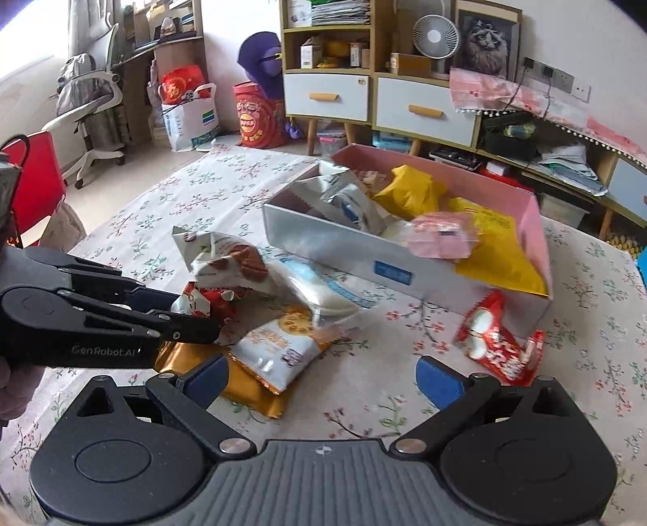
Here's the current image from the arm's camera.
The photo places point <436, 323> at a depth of 218 mm.
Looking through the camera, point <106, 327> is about 117 mm away.
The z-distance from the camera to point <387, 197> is 279 mm.
